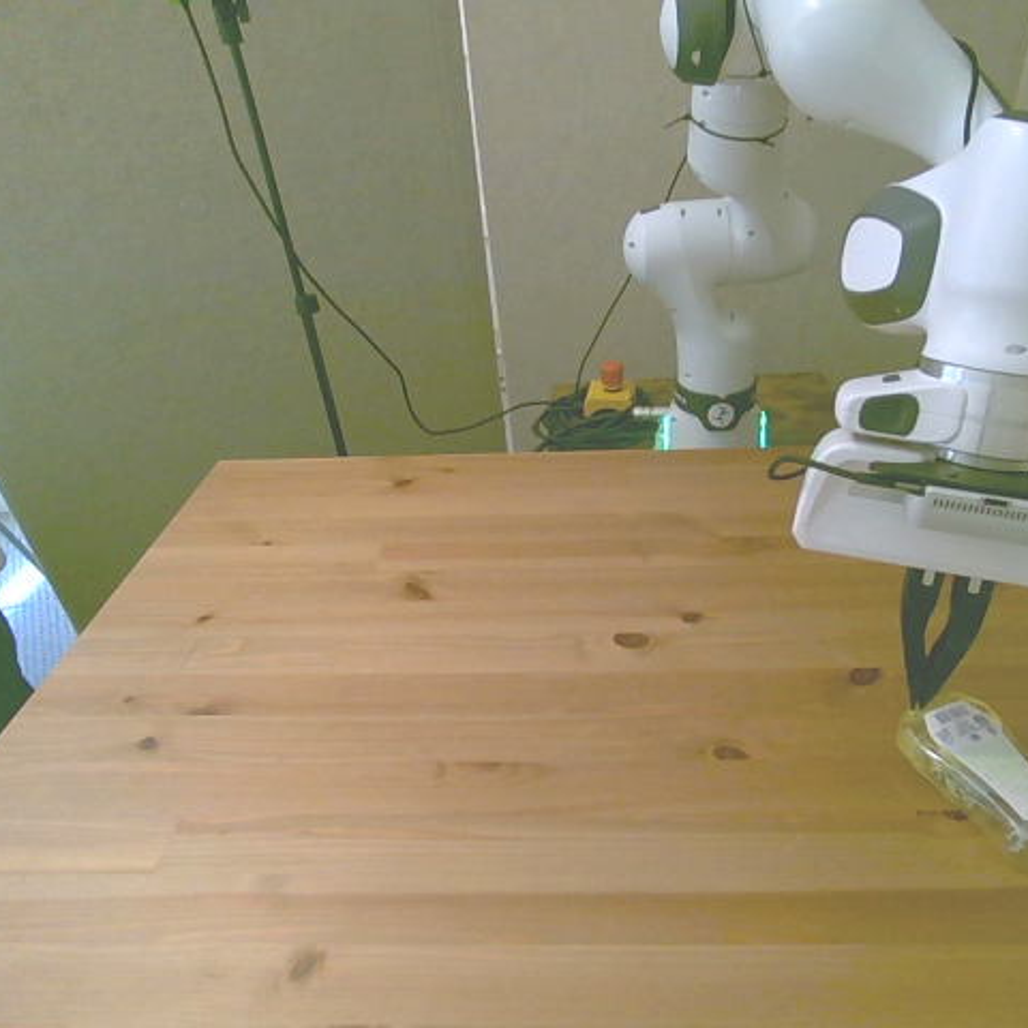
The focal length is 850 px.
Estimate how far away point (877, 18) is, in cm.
59.5
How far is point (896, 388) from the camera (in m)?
0.481
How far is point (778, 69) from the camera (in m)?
0.648
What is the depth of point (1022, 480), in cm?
48.1
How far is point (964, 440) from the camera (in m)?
0.465
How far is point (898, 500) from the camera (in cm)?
50.7
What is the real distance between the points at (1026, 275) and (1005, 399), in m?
0.064
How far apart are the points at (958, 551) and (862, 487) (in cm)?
6.8
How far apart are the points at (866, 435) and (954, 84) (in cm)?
30.2
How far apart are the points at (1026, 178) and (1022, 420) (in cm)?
12.2
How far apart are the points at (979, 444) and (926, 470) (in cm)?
3.9
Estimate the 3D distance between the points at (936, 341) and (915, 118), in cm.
25.6
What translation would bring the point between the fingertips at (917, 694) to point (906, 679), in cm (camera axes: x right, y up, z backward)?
-1.2, 1.2, 1.3
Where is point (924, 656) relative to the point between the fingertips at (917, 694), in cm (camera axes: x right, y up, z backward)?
-0.4, 2.9, 2.0
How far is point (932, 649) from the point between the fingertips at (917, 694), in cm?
3.5
